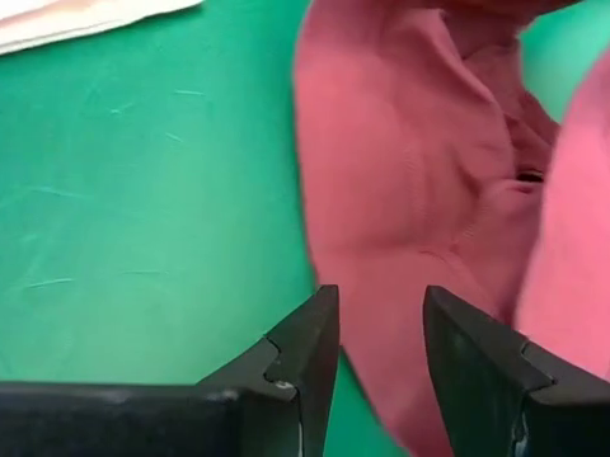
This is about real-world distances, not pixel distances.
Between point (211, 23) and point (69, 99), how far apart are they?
0.249 feet

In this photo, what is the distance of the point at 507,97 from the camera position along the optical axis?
0.197 meters

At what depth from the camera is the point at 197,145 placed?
16.1 centimetres

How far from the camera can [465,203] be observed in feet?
0.545

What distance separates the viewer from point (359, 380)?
0.431 ft

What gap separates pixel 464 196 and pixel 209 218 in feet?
0.336

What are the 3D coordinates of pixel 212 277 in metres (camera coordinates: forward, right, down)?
(0.136, -0.030, 0.016)

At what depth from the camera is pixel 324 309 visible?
8.8 cm

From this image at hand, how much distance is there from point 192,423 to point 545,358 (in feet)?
0.185

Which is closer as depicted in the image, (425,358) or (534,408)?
(534,408)

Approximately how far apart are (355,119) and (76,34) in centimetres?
11.7

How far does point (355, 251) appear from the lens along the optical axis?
152 mm

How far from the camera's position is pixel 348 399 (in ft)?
0.419

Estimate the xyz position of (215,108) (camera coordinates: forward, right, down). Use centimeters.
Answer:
(17.1, -3.6, -4.9)

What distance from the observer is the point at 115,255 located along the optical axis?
0.435 feet

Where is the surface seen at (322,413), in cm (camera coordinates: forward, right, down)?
(7.8, 0.3, 3.5)

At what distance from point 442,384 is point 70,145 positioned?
14.1cm

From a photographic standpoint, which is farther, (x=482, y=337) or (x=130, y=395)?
(x=482, y=337)

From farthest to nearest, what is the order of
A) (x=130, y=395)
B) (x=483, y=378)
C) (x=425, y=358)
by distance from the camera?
(x=425, y=358) > (x=483, y=378) > (x=130, y=395)

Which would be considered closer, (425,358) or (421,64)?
(425,358)

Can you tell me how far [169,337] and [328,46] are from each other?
139 mm

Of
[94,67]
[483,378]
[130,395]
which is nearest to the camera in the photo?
[130,395]

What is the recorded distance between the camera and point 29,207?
0.134m
